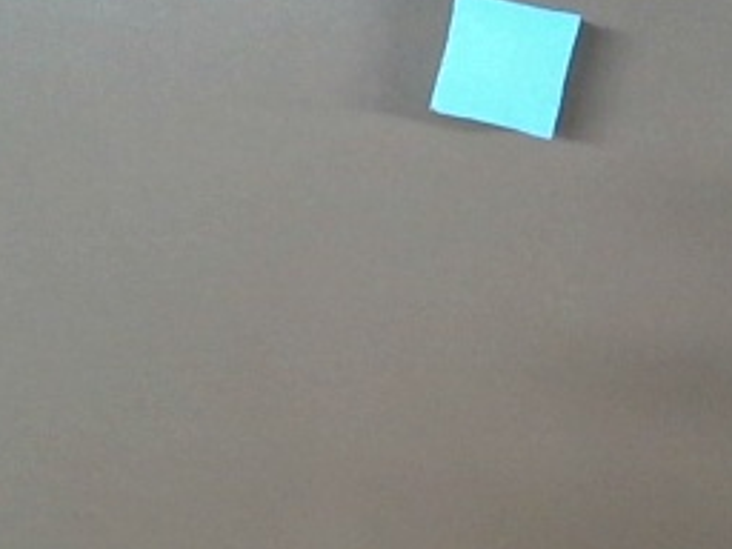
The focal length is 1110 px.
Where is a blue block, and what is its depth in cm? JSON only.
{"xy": [507, 61], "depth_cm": 51.8}
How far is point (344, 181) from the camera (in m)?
0.60
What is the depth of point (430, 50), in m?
0.58
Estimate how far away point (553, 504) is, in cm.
63.1
